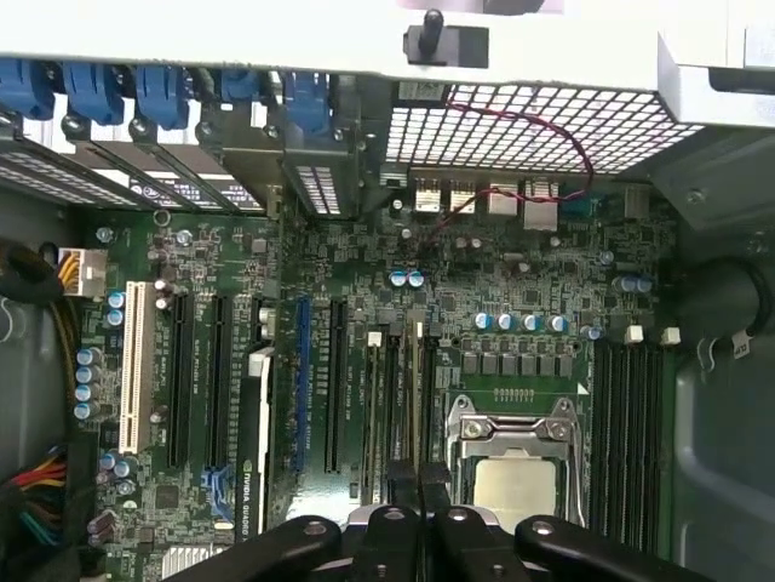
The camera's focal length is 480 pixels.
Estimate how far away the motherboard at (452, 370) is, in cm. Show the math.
Actual span ≈ 30.5 cm
Endpoints: (83, 397), (662, 356)
Apparent span = √((662 - 83)² + (397 - 356)²) = 580 px
Depth = focal length · actual span / apparent span = 480 · 30.5 / 580 = 25.2 cm
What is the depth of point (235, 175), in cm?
17.4
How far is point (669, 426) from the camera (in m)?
0.26
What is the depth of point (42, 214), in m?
0.23
